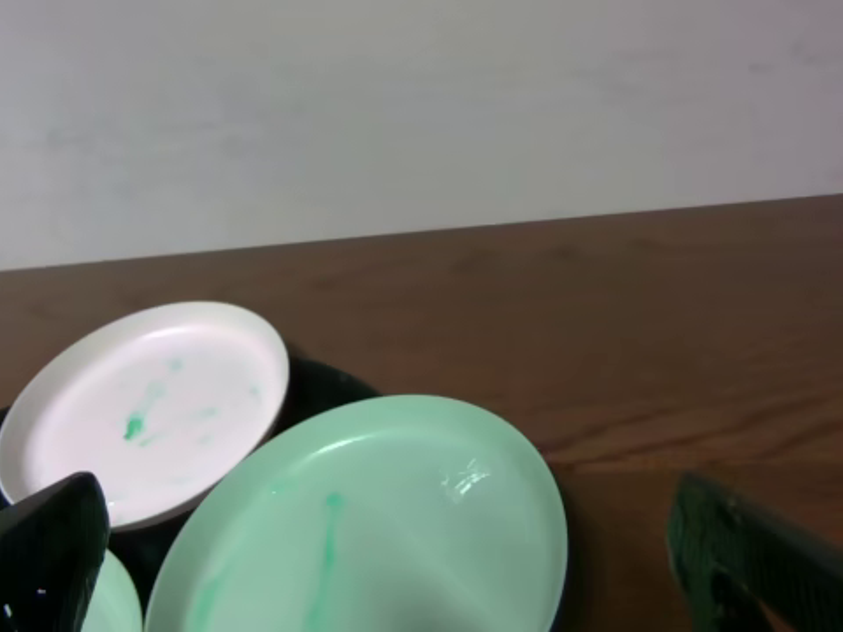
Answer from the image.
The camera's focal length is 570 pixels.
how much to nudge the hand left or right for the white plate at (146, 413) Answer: 6.0 inches to the left
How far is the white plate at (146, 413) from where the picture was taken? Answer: Roughly 14.6 inches
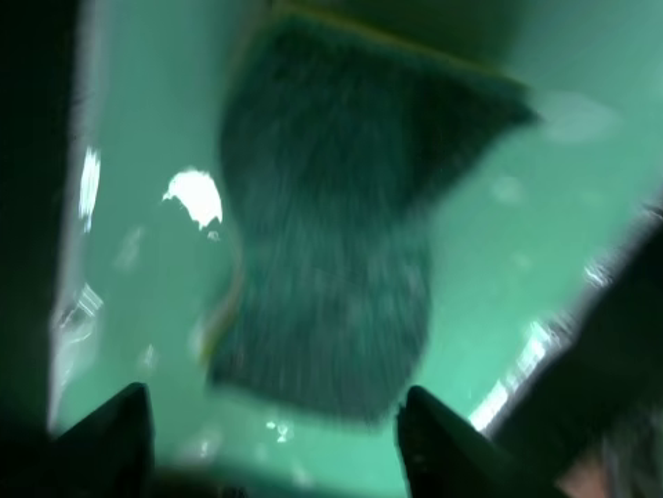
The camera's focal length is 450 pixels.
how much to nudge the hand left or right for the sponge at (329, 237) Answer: 0.6 inches to the right
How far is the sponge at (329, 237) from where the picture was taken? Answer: Roughly 4.9 inches
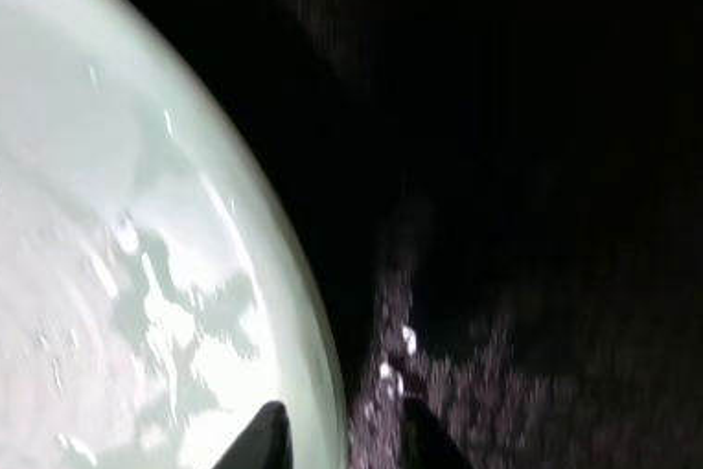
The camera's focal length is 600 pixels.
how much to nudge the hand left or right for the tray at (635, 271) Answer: 2.0 inches to the right
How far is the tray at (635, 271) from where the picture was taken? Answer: Roughly 4.0 inches
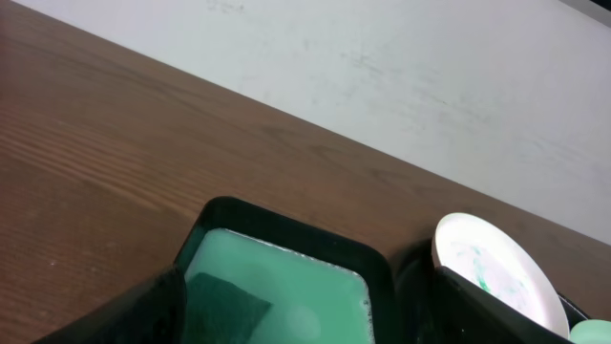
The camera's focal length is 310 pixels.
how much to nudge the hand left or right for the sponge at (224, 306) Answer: 2.5 inches to the left
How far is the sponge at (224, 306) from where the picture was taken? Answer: Roughly 9.6 inches
